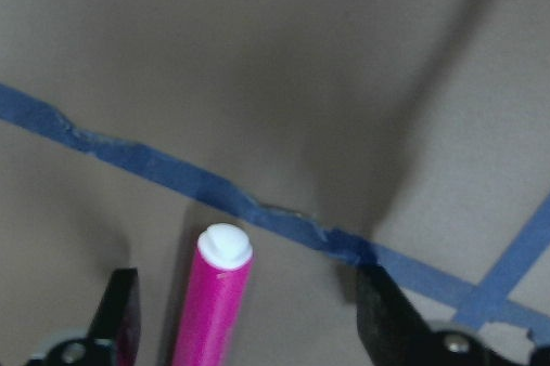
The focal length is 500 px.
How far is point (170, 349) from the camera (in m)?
0.166
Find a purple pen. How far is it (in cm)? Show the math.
Position in the image: (222, 260)
Endpoints: (187, 293), (240, 305)
Apparent size = √((240 − 187)² + (305 − 293)²) = 54 px
Actual size ≈ 1.6 cm
Depth = focal length × actual size / apparent size = 500 × 1.6 / 54 = 14.8 cm
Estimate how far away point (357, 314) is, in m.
0.154
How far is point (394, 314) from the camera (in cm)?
12.3
